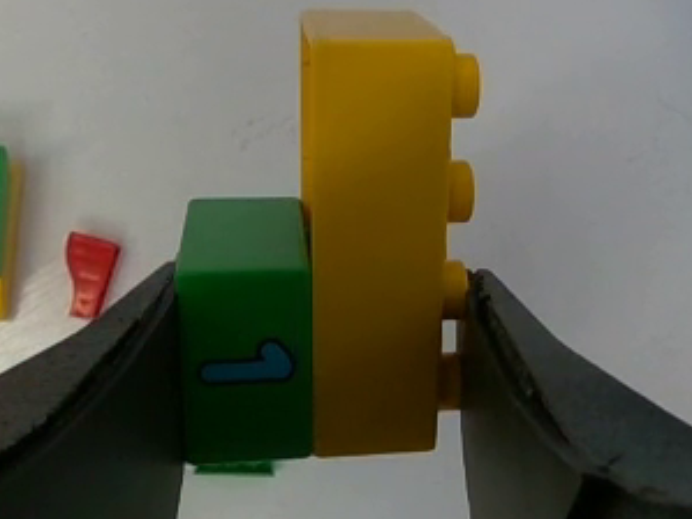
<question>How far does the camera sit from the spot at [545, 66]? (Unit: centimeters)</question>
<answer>40.7 cm</answer>
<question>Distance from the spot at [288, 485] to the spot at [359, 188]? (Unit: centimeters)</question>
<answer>27.4 cm</answer>
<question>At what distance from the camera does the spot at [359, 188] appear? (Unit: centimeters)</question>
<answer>12.4 cm</answer>
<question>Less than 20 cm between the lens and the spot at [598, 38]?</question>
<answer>no</answer>
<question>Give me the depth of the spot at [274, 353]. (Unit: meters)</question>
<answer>0.132 m</answer>
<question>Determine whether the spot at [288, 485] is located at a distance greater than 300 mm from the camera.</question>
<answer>yes</answer>
